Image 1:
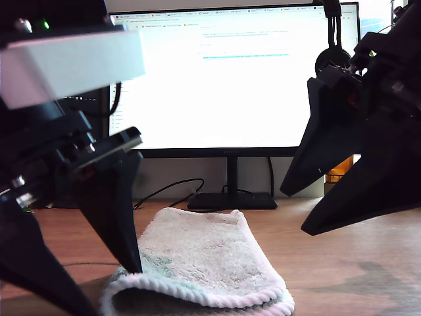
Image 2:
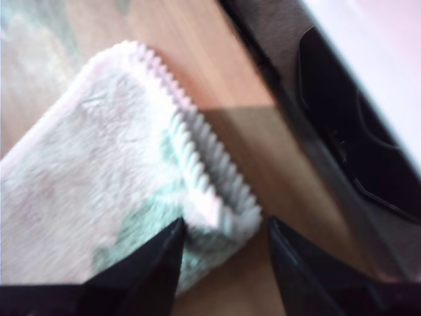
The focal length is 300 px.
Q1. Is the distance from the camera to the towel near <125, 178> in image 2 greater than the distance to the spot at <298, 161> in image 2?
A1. yes

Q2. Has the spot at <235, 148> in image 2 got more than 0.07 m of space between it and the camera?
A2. yes

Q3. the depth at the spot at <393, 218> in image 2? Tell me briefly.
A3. Close to 0.788 m.

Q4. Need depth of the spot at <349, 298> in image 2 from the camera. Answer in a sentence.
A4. It's 0.065 m away.

